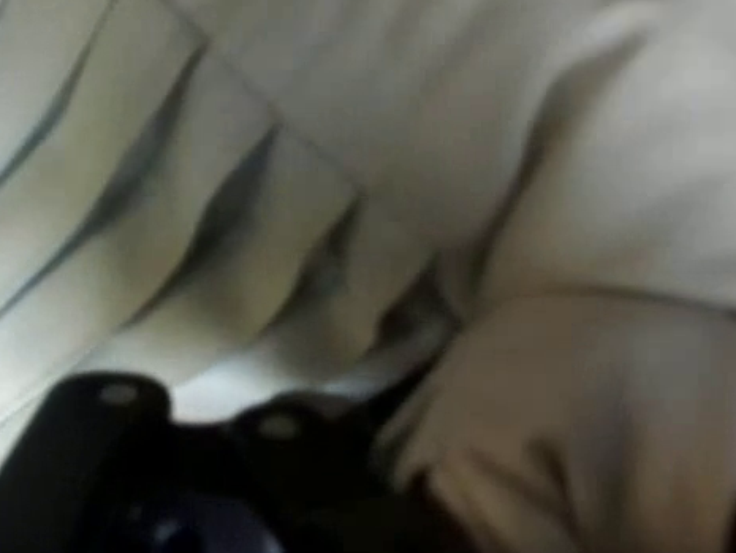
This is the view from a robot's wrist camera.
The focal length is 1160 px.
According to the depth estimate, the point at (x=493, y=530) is four inches from the camera.
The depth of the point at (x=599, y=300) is five inches.
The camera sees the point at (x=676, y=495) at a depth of five inches.
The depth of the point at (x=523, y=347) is five inches.
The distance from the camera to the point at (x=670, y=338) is five inches.
